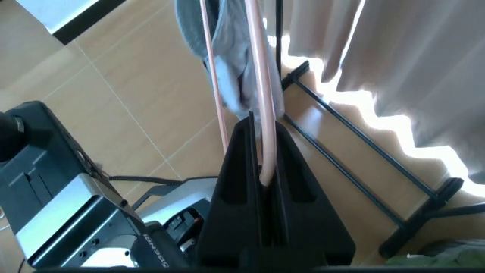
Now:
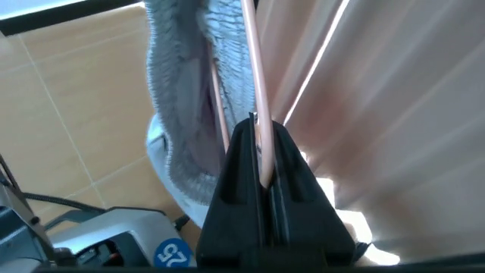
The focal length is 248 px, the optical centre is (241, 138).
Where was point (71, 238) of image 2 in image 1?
[159, 209]
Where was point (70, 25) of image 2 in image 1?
[110, 17]
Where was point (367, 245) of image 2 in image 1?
[462, 180]
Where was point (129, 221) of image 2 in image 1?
[202, 189]
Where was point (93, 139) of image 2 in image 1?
[156, 120]
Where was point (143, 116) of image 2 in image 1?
[194, 89]
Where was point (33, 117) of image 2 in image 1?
[105, 111]
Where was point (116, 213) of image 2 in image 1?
[190, 184]
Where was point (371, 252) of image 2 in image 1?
[468, 186]
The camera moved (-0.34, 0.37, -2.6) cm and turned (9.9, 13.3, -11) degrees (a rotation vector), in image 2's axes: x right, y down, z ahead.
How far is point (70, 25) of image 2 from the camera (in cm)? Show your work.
Match in image 1: (110, 17)
Lens distortion: small
With the camera's turn undone = (110, 17) rotated by (-9.9, -13.3, 11) degrees = (65, 23)
Parallax in x = 65 − 70 = -5 px, too small to triangulate
Depth ≈ 138.1 cm
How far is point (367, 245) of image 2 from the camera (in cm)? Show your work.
Match in image 1: (462, 180)
Lens distortion: small
With the camera's turn undone = (462, 180) rotated by (-9.9, -13.3, 11) degrees = (370, 248)
Parallax in x = 370 − 367 = 3 px, too small to triangulate
Depth ≈ 98.5 cm
